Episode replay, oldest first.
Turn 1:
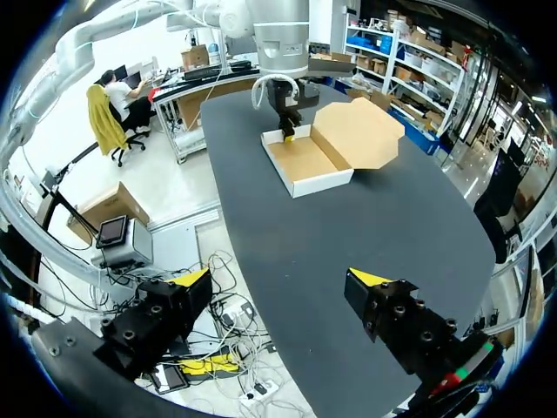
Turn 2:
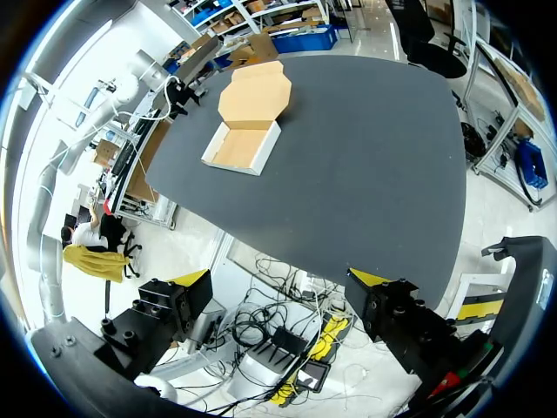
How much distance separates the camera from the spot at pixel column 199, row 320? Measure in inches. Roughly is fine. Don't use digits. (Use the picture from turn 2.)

Thirty-five inches.

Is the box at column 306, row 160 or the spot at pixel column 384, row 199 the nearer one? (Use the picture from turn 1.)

The spot at pixel column 384, row 199.

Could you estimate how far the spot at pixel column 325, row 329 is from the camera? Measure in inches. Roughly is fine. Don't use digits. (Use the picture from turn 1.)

Nine inches.

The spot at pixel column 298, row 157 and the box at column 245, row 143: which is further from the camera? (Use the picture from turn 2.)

The box at column 245, row 143.

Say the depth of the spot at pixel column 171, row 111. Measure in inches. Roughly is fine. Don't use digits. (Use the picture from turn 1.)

Seventy-seven inches.

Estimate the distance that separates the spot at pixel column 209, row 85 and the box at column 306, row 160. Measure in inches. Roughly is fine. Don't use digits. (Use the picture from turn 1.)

Fifty inches.

